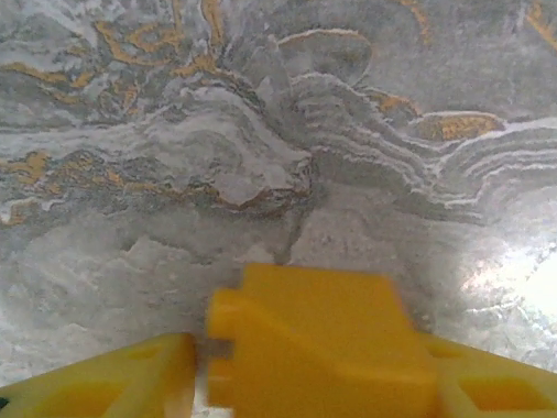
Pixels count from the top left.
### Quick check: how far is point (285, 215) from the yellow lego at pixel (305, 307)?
19 millimeters.

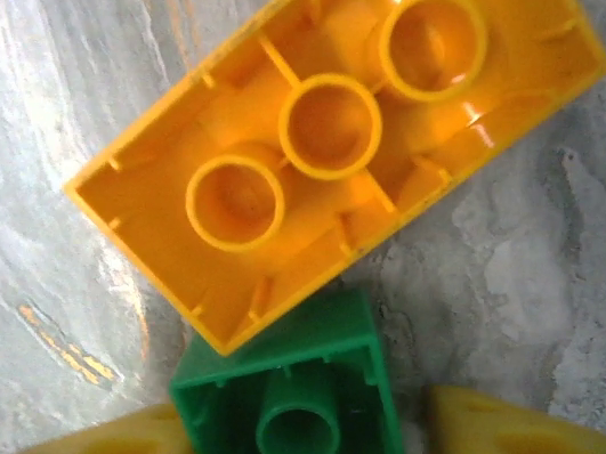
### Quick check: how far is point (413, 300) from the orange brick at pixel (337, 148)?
36 millimeters.

